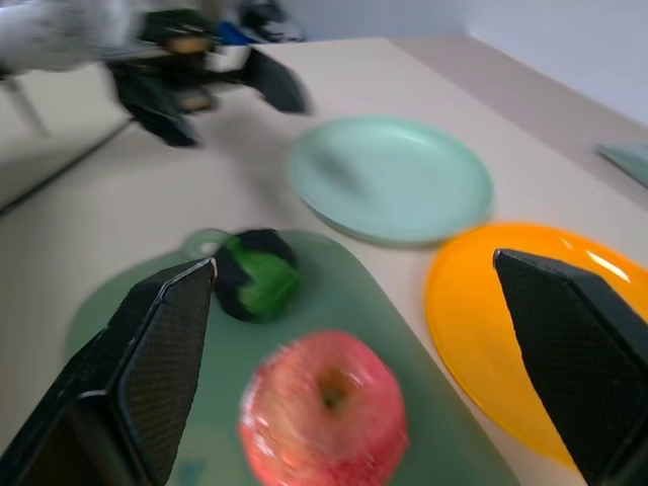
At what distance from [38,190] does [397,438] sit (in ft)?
1.161

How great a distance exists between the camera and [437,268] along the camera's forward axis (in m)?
0.314

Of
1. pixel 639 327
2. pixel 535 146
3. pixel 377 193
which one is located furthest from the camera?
pixel 535 146

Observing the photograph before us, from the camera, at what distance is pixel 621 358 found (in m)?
0.061

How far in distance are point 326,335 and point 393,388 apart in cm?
4.1

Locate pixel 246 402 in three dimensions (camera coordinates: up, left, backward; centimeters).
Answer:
(-7.8, 3.5, -19.4)

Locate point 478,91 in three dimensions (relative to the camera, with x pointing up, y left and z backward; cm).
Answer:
(22.5, -23.8, -59.2)

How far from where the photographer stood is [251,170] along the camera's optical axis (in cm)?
39.3

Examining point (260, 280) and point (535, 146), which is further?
point (535, 146)

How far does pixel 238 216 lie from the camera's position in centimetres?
34.6

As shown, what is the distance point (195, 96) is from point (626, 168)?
472 mm

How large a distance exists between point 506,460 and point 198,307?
0.217 m

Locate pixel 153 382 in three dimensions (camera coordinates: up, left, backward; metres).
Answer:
(-0.023, 0.027, -0.065)

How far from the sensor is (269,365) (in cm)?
20.1

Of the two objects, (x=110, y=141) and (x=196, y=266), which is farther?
(x=110, y=141)

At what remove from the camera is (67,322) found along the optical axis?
0.848 ft

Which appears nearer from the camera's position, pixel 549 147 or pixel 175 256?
pixel 175 256

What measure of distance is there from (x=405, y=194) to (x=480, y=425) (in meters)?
0.215

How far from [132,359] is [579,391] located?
0.247 ft

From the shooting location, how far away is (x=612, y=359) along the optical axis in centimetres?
6.2

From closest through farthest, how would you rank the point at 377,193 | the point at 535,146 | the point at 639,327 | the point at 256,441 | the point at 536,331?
the point at 639,327 → the point at 536,331 → the point at 256,441 → the point at 377,193 → the point at 535,146

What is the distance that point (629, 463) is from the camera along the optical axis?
0.061m

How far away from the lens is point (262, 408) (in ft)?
0.593
